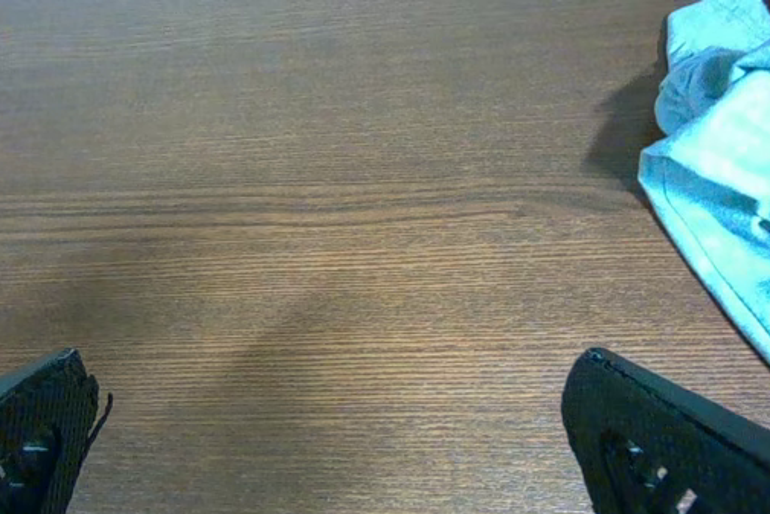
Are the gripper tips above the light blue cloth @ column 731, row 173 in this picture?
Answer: no
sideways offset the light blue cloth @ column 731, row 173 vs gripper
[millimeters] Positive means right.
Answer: 183
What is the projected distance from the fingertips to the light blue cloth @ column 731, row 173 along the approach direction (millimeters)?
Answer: 151
